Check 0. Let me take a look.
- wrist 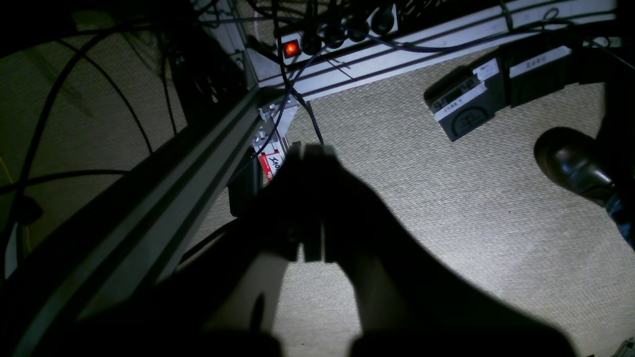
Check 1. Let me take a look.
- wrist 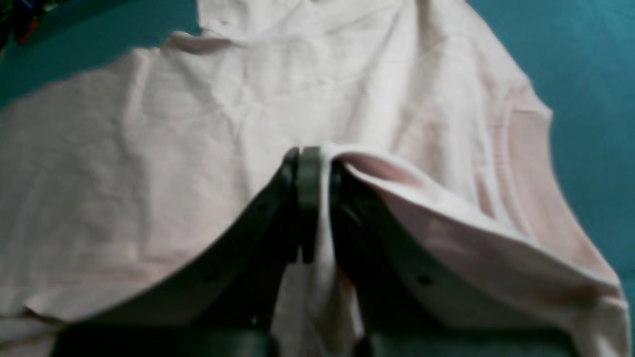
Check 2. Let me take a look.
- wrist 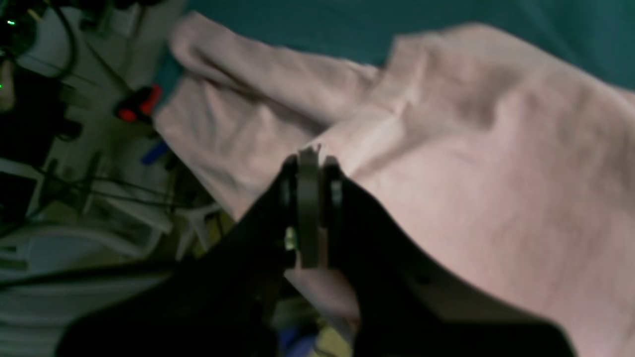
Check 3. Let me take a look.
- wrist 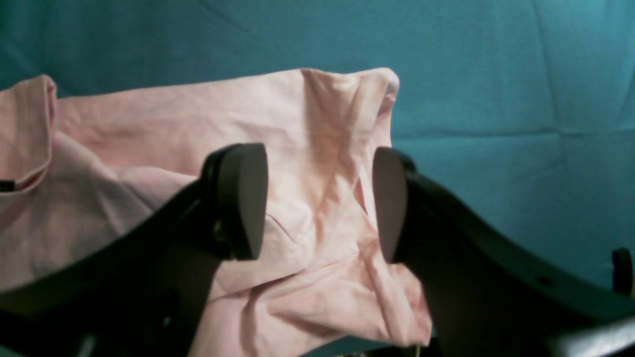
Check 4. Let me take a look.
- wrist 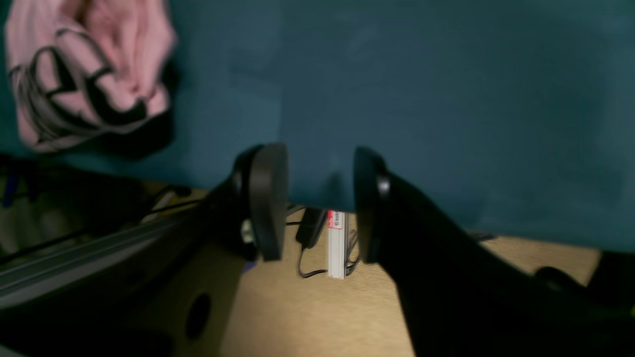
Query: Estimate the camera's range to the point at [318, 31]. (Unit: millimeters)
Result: Roughly 135 mm
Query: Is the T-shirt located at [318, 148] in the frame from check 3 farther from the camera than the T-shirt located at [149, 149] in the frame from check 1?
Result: No
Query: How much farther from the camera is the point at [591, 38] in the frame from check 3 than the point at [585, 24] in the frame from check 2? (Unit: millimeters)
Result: 167 mm
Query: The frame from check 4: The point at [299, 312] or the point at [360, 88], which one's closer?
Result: The point at [360, 88]
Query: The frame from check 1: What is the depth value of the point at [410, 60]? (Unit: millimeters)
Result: Roughly 219 mm
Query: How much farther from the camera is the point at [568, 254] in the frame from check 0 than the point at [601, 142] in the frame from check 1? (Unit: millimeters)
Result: 614 mm
